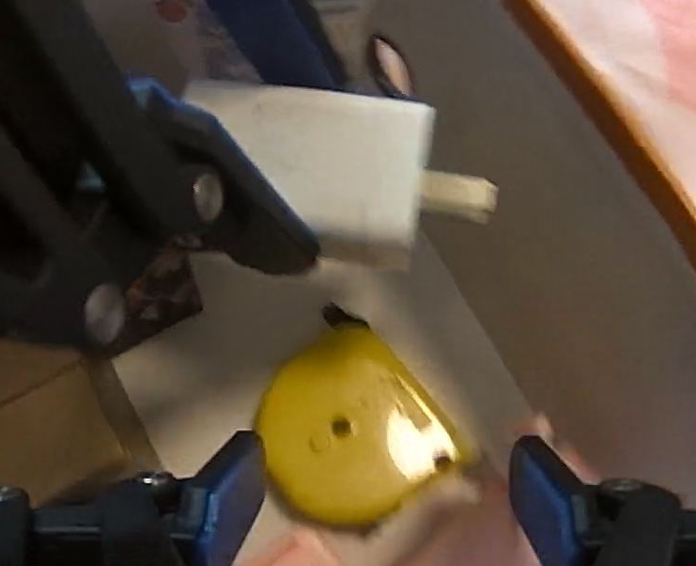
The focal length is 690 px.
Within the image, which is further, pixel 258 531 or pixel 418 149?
pixel 258 531

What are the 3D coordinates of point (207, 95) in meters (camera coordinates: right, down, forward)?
(-0.031, -0.041, 0.149)

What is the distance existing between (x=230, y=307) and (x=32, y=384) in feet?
0.254

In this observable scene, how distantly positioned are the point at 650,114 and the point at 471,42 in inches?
4.57

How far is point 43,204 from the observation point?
0.069 meters

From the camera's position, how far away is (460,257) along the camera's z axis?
0.216m

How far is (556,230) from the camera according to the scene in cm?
15.9

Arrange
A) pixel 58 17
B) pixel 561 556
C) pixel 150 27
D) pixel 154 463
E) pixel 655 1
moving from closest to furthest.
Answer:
pixel 58 17 < pixel 561 556 < pixel 150 27 < pixel 154 463 < pixel 655 1

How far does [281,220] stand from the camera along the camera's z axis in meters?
0.127

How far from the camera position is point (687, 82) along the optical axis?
242 mm

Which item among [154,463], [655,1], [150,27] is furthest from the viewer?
[655,1]

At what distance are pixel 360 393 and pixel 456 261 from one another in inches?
2.07

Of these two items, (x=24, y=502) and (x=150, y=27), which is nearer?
(x=24, y=502)

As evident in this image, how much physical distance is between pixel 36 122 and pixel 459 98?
11.9 centimetres

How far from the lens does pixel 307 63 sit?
144 mm

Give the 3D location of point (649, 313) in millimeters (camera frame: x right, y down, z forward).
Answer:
(63, 6, 139)

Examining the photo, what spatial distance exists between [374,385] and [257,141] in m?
0.086

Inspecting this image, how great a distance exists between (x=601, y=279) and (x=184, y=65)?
0.114 m

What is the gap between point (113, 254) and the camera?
0.293 feet

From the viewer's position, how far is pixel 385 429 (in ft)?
0.647

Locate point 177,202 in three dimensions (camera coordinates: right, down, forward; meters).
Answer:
(-0.023, -0.011, 0.095)

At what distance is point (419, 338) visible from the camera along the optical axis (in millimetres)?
222

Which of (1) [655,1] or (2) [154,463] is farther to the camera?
(1) [655,1]
